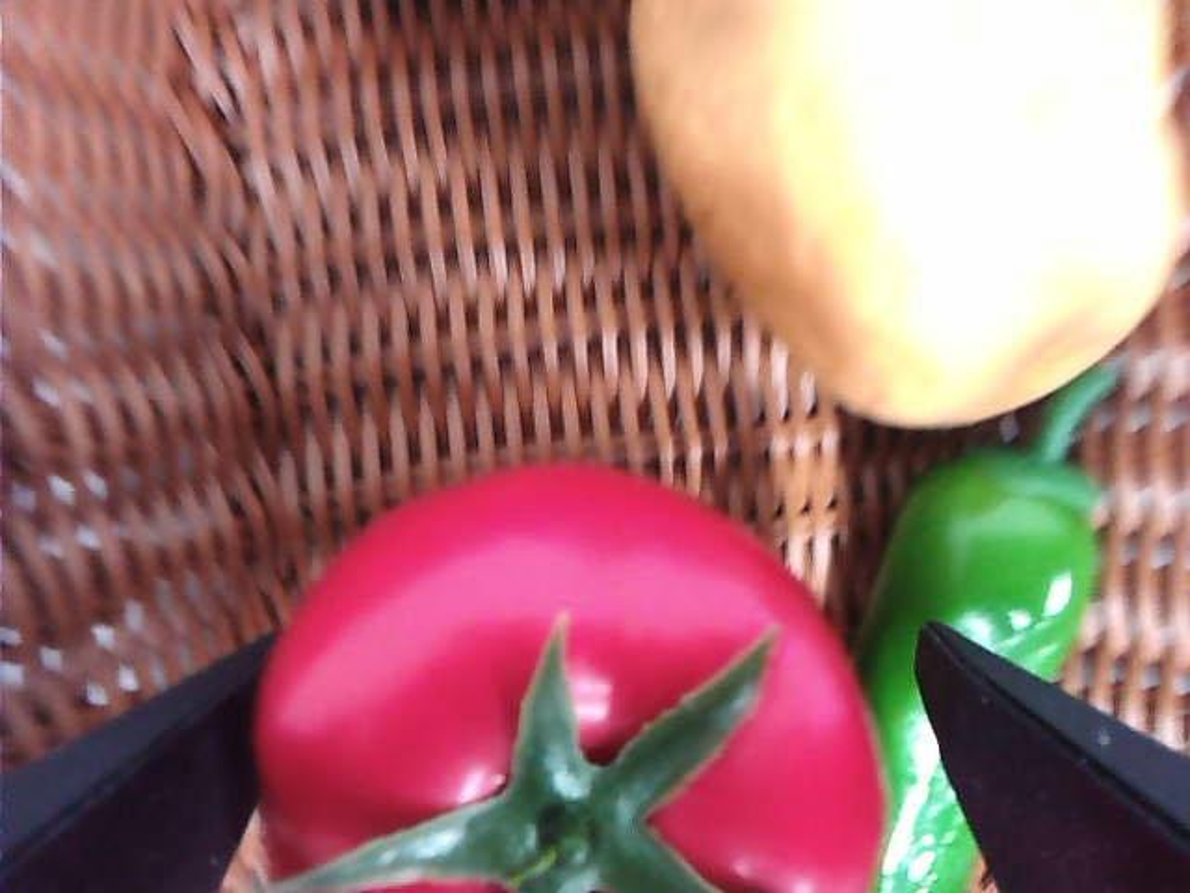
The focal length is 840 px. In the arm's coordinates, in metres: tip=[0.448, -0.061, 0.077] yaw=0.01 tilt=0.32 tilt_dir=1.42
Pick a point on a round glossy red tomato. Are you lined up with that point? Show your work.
Round glossy red tomato: pixel (556, 696)
Spot straight below the gripper: (615, 650)
Gap right in the picture: about -0.008 m
Gap up in the picture: about 0.004 m
Picture right, in the arm's axes = (cos(yaw), sin(yaw)) = (cos(0.01), sin(0.01)) = (1.000, 0.010)
Picture up, in the arm's axes = (-sin(yaw), cos(yaw)) = (-0.010, 1.000)
Move = gap right * picture right + gap up * picture up = -0.008 * (1.000, 0.010) + 0.004 * (-0.010, 1.000) = (-0.008, 0.004) m
New position = tip + move = (0.448, -0.061) + (-0.008, 0.004) = (0.440, -0.057) m
Distance to move = sqrt((-0.008)^2 + 0.004^2) = 0.009 m
Lined up (within 0.02 m)? 0.009 < 0.02, so yes
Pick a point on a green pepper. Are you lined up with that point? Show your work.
Green pepper: pixel (978, 613)
Spot straight below the gripper: (615, 650)
Gap right in the picture: about 0.059 m
Gap up in the picture: about 0.002 m
Picture right, in the arm's axes = (cos(yaw), sin(yaw)) = (cos(0.01), sin(0.01)) = (1.000, 0.010)
Picture up, in the arm's axes = (-sin(yaw), cos(yaw)) = (-0.010, 1.000)
Move = gap right * picture right + gap up * picture up = 0.059 * (1.000, 0.010) + 0.002 * (-0.010, 1.000) = (0.059, 0.003) m
New position = tip + move = (0.448, -0.061) + (0.059, 0.003) = (0.507, -0.058) m
Distance to move = sqrt(0.059^2 + 0.003^2) = 0.059 m
Lined up (within 0.02 m)? 0.059 >= 0.02, so no
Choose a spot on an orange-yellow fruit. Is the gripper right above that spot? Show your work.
Orange-yellow fruit: pixel (910, 188)
Spot straight below the gripper: (615, 650)
Gap right in the picture: about 0.037 m
Gap up in the picture: about 0.062 m
Picture right, in the arm's axes = (cos(yaw), sin(yaw)) = (cos(0.01), sin(0.01)) = (1.000, 0.010)
Picture up, in the arm's axes = (-sin(yaw), cos(yaw)) = (-0.010, 1.000)
Move = gap right * picture right + gap up * picture up = 0.037 * (1.000, 0.010) + 0.062 * (-0.010, 1.000) = (0.036, 0.062) m
New position = tip + move = (0.448, -0.061) + (0.036, 0.062) = (0.484, 0.001) m
Distance to move = sqrt(0.036^2 + 0.062^2) = 0.072 m
Lined up (within 0.02 m)? 0.072 >= 0.02, so no
